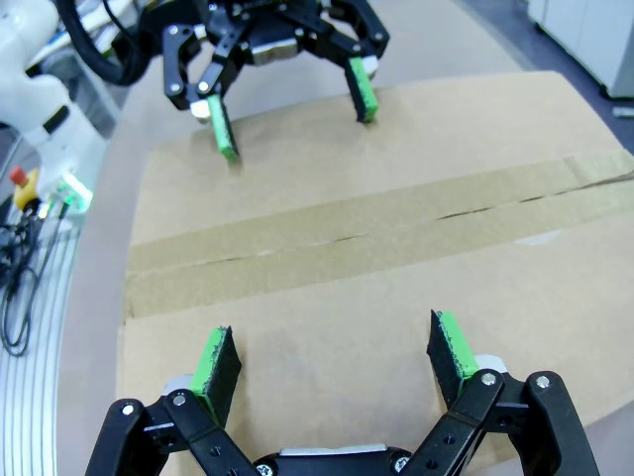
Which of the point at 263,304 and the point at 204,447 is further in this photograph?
the point at 263,304

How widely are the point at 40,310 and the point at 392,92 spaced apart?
24.57 inches

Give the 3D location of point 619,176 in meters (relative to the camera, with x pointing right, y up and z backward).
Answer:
(0.195, 0.044, -0.171)

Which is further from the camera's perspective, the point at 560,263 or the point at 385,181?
the point at 385,181

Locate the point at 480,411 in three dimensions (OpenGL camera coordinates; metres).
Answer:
(0.041, -0.042, -0.078)

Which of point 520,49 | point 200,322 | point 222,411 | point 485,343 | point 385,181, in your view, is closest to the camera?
point 222,411

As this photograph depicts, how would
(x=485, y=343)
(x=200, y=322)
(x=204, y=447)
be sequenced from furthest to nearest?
(x=200, y=322) → (x=485, y=343) → (x=204, y=447)

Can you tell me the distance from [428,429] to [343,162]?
0.152 metres

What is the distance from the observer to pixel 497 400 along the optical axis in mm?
84

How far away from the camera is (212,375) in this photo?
110 mm

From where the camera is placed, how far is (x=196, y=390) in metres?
0.100

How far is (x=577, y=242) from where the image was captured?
0.152 metres

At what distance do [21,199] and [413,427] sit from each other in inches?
32.64

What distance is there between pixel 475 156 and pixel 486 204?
0.039m

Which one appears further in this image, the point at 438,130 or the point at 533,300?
the point at 438,130

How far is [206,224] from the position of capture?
0.638 ft

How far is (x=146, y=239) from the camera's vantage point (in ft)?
0.644

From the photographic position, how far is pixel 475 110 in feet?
0.719

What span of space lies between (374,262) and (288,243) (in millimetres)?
44

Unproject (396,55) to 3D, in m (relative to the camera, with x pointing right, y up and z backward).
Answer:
(0.110, 0.264, -0.448)

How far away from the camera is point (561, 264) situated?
0.148 metres

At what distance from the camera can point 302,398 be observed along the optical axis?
139 millimetres

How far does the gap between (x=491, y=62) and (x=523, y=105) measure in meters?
0.265
